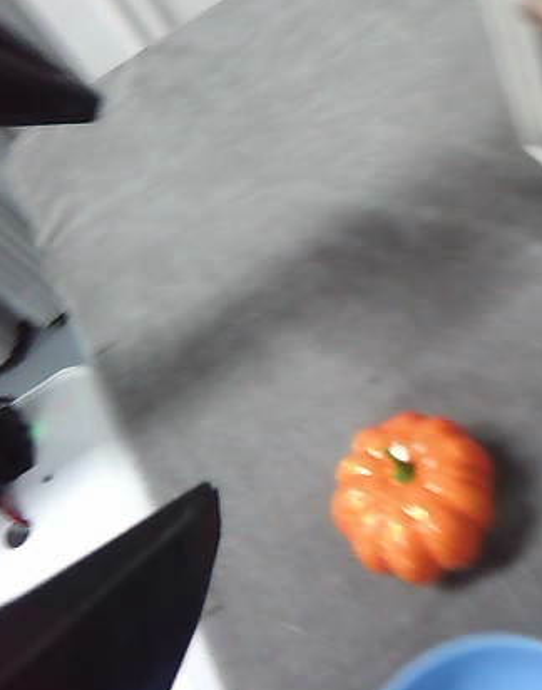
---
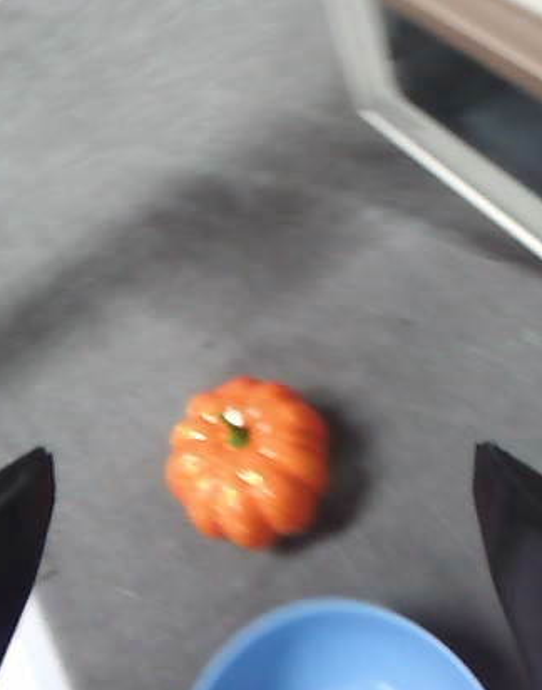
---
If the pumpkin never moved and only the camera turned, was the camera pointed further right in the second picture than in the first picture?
Yes
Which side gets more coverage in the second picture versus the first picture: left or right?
Right
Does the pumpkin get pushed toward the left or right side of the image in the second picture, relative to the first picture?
Left
